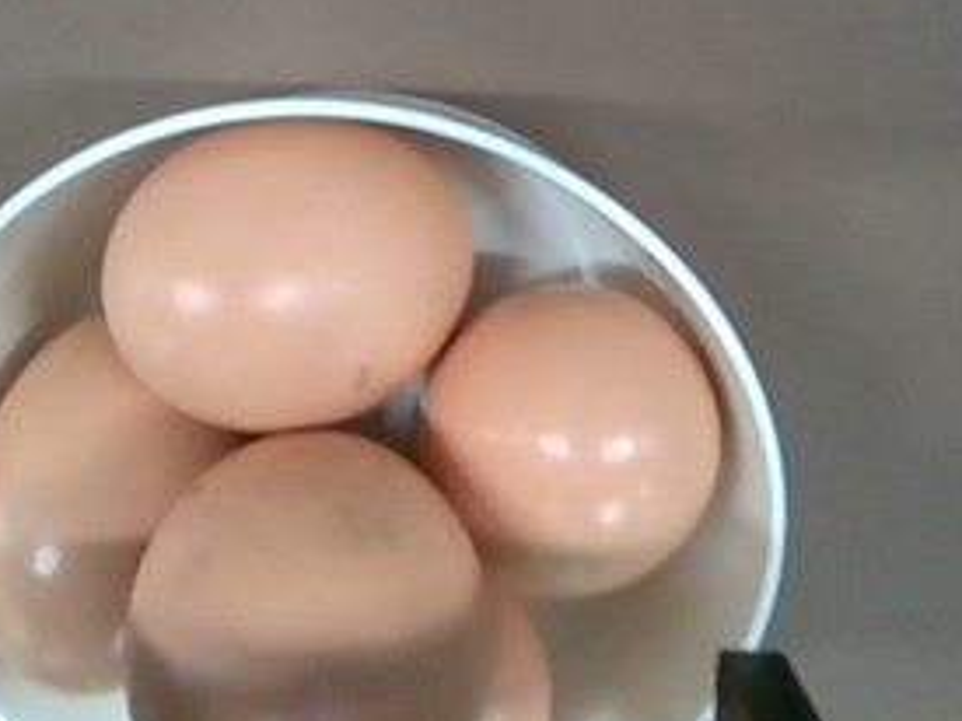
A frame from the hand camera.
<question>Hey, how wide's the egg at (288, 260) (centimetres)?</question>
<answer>Approx. 5cm.</answer>
